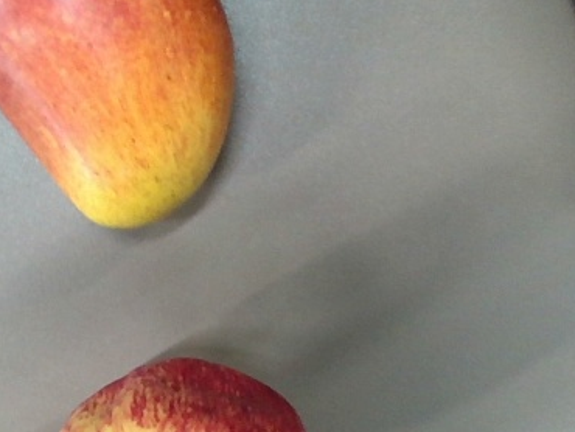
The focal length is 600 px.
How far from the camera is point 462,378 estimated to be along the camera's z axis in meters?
0.208

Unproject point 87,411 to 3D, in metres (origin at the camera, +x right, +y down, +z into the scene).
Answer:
(-0.044, 0.043, 0.125)

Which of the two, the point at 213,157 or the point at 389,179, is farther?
the point at 389,179

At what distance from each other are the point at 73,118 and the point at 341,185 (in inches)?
3.47

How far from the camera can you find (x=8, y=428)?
0.607 ft

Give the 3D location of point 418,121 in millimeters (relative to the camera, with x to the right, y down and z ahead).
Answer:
(40, -28, 194)

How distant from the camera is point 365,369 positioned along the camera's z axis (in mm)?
202

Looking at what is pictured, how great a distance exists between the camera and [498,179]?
0.201m

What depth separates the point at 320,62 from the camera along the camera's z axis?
0.187 metres

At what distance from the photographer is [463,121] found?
19.6cm

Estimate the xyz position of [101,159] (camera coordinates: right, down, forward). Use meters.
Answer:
(-0.043, -0.013, 0.137)

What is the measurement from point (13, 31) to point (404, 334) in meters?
0.146

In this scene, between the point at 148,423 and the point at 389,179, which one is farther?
the point at 389,179

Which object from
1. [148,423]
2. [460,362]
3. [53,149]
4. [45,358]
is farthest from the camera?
[460,362]

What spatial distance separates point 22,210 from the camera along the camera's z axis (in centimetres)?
17.8

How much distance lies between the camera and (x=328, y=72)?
187mm

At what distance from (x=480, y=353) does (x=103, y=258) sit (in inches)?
5.10

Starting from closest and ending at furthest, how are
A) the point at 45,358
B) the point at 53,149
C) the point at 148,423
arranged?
the point at 148,423 → the point at 53,149 → the point at 45,358

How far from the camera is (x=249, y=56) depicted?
183mm

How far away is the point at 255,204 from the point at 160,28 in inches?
2.77

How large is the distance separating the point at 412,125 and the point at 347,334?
70 millimetres

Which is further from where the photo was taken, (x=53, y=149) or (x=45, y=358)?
(x=45, y=358)

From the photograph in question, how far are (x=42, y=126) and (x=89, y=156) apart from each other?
0.041 feet
